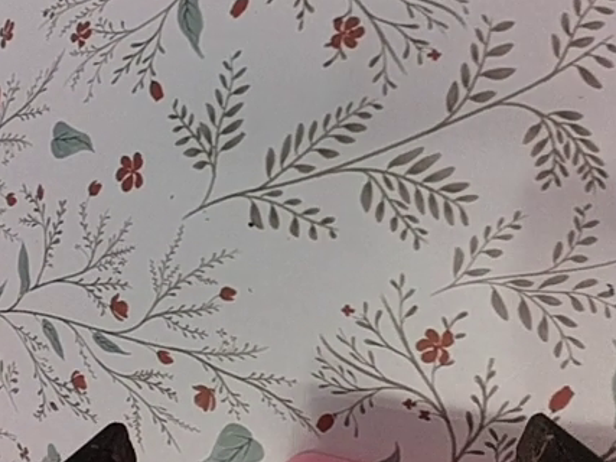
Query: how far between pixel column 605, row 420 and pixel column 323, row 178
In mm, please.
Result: 131 mm
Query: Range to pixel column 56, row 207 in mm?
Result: 221 mm
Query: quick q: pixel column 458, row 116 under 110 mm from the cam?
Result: no
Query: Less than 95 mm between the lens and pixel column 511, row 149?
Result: no
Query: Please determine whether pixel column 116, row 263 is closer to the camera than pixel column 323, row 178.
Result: no
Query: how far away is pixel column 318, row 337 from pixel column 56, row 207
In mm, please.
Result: 144 mm
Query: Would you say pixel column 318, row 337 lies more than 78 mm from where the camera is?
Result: yes
